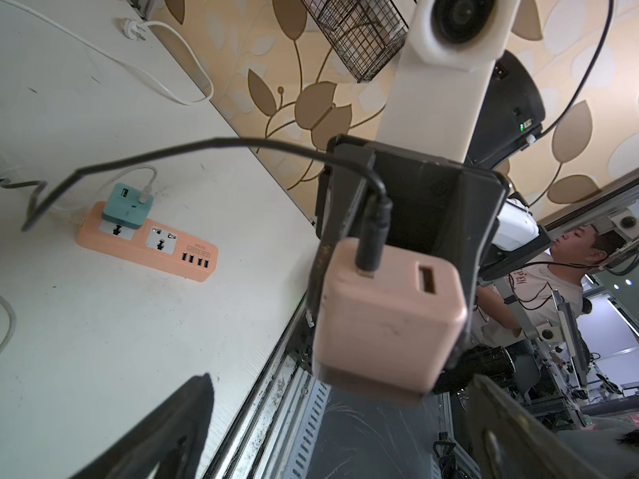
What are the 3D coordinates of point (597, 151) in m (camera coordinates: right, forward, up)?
(0.587, 0.518, 0.175)

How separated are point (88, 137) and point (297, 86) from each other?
437 mm

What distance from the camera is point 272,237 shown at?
23.15 inches

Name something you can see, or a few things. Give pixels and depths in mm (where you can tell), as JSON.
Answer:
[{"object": "mint cube adapter", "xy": [126, 208], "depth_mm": 338}, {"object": "charger block", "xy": [389, 327]}, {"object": "counter", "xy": [102, 331], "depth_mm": 321}, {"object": "salmon-coloured power strip", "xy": [144, 244], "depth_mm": 368}]

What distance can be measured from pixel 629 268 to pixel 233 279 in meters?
0.67

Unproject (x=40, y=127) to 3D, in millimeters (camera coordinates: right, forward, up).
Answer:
(-363, 380, 138)

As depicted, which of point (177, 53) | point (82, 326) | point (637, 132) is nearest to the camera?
point (82, 326)

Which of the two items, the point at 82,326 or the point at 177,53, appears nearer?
the point at 82,326

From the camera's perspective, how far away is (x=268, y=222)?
60.5cm

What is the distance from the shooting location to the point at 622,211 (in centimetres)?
53.4

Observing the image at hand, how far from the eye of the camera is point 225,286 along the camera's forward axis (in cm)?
45.4

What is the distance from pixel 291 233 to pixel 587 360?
71.2cm

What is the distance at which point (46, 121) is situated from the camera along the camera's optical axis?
39.0 cm

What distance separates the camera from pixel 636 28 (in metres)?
0.43

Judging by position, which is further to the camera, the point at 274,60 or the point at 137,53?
the point at 274,60

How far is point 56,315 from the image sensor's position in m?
0.30

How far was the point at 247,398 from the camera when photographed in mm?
395

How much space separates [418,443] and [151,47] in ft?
3.34
